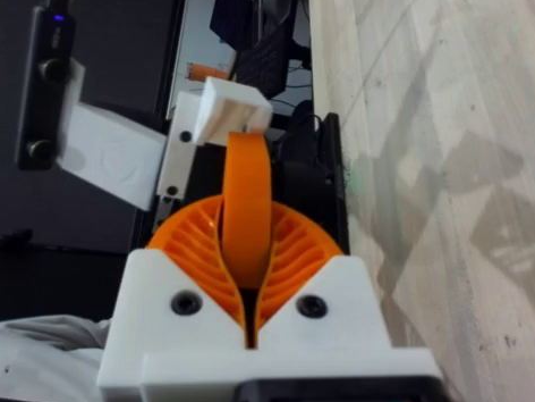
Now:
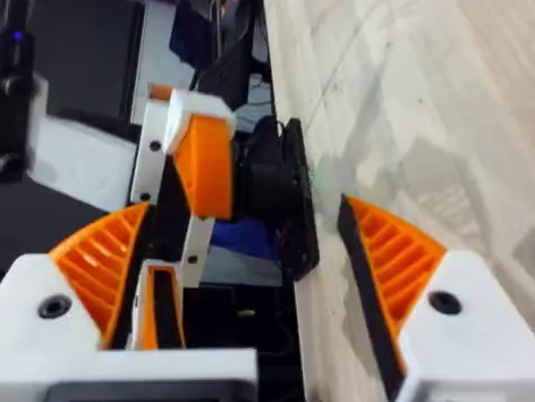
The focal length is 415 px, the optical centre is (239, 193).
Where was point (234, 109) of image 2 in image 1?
[270, 98]
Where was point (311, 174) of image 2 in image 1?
[346, 174]
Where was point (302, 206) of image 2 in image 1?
[335, 207]
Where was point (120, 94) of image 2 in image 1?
[160, 75]
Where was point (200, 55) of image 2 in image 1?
[240, 36]
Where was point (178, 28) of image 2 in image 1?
[219, 7]
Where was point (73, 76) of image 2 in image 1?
[115, 56]
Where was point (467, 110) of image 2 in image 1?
[524, 121]
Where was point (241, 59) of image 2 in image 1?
[282, 43]
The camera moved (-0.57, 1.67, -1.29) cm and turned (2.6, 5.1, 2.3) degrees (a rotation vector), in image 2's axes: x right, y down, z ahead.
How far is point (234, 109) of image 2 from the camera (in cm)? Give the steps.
Same point in image 1: (270, 98)
Lens distortion: small
Without the rotation = (270, 98) rotated by (-2.6, -5.1, -2.3) degrees = (229, 117)
Parallax in y = 117 - 109 = 8 px, too small to triangulate
Depth ≈ 88.2 cm
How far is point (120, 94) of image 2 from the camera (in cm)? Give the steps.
Same point in image 1: (160, 75)
Lens distortion: small
Without the rotation = (160, 75) rotated by (-2.6, -5.1, -2.3) degrees = (118, 97)
Parallax in y = 97 - 94 = 3 px, too small to triangulate
Depth ≈ 243.7 cm
